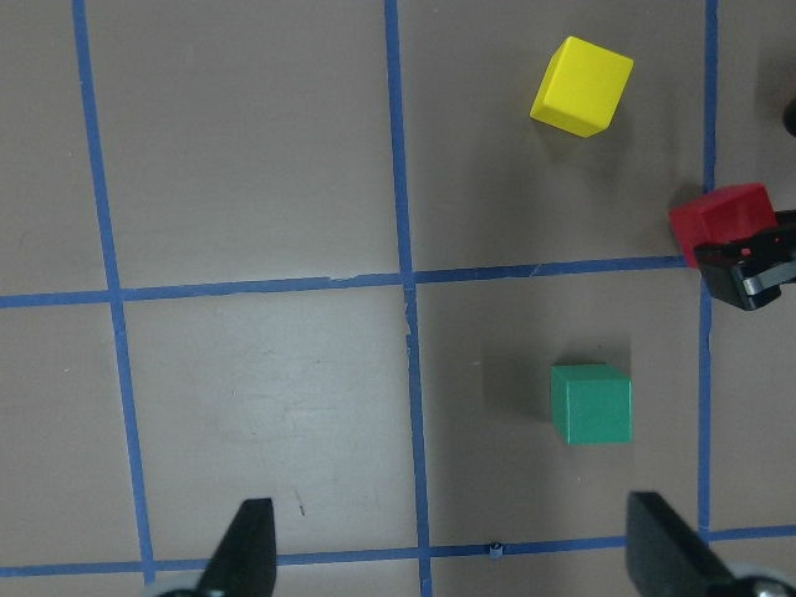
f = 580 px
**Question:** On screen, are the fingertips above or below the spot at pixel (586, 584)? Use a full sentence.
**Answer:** In the picture, the fingertips are above the spot at pixel (586, 584).

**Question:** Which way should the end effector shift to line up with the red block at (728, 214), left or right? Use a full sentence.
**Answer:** To grasp the red block at (728, 214), the jaws have to slide right.

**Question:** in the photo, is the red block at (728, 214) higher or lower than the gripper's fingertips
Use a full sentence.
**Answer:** The red block at (728, 214) is higher in the photo.

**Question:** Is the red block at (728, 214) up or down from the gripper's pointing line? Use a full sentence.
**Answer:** In gripper coordinates, pointing straight at the red block at (728, 214) requires the gripper to move up.

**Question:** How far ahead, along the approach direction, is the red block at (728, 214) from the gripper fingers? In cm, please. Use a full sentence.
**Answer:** In the pointing direction, the distance still to close between the jaws and the red block at (728, 214) is 26.1 cm.

